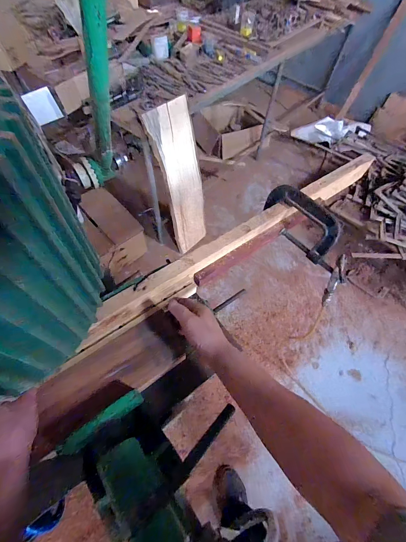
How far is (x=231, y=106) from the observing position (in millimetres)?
2345

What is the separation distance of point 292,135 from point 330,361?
1.964 m

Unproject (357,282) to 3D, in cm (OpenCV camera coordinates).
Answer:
(94.7, 7.3, 159.6)

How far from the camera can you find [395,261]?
165.0 cm

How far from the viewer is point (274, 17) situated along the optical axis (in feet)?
5.261

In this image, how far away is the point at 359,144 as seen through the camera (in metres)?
2.039

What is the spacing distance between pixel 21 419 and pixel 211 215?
179.8cm

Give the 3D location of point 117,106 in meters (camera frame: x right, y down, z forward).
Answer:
(-0.372, -0.716, 1.130)

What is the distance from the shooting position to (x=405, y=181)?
1.563 meters

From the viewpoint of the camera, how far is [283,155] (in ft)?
7.240

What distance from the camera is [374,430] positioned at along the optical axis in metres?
1.197

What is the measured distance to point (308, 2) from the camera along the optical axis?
1.773 m

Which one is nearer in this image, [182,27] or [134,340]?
[134,340]

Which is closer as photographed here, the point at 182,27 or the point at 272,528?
the point at 272,528

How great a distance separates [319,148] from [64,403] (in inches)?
100.10

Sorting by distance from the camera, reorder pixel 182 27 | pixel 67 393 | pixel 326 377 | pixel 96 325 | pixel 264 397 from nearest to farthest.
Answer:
pixel 264 397, pixel 67 393, pixel 96 325, pixel 326 377, pixel 182 27

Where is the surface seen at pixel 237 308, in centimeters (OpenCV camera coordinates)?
(19.5, 21.0, 147.6)

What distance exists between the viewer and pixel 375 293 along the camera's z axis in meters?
1.566

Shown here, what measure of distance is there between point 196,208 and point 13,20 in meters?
1.322

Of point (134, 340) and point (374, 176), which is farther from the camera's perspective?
point (374, 176)

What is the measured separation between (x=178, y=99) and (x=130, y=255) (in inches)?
32.70

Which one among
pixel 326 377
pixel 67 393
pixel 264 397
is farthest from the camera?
pixel 326 377

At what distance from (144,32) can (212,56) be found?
0.381 metres
